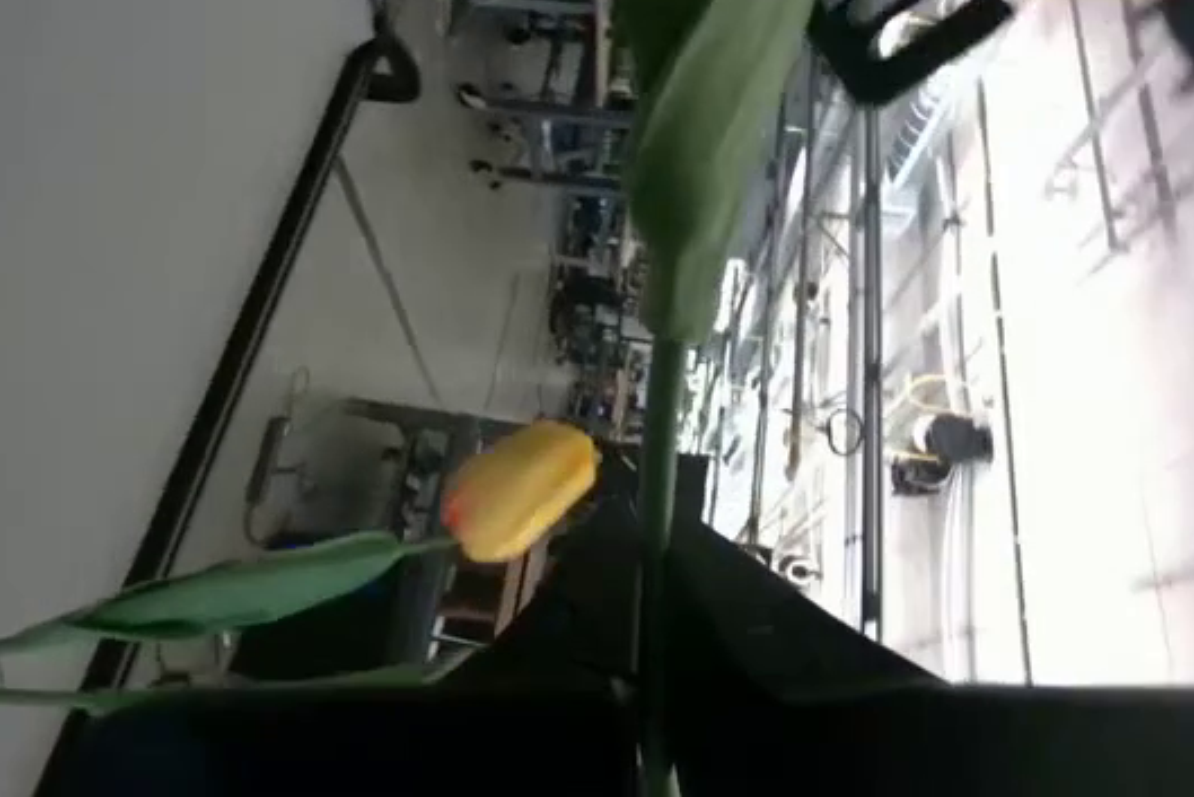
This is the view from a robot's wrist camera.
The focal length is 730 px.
Input: Which direction should a lid resting on the yellow tulip near (518, 484) be shifted in the image to cover the broad green leaf near (714, 77) instead, left or right?
Output: right
Input: Would choosing the broad green leaf near (714, 77) be an error if the request was for whichever of the broad green leaf near (714, 77) and the yellow tulip near (518, 484) is further right in the image?
Output: no
Input: Using a camera frame where z increases straight out from the lens, is the z value of the yellow tulip near (518, 484) larger than that of the green stem near (669, 348)?
Output: yes
